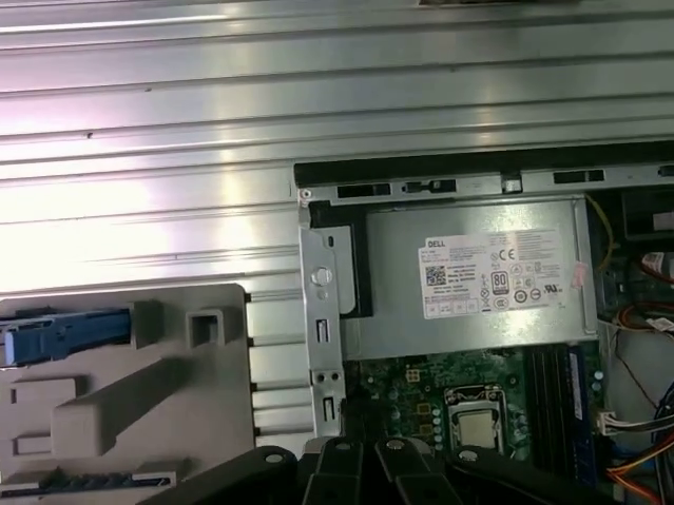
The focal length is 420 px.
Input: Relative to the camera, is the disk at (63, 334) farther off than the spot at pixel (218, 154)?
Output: No
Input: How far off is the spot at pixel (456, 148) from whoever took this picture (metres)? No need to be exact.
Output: 0.38 m
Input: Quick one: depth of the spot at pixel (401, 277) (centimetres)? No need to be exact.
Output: 22 cm
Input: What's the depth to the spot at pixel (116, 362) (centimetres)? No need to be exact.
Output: 36 cm
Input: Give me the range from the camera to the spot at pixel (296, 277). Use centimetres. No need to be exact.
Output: 37 cm
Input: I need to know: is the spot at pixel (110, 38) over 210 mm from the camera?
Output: Yes
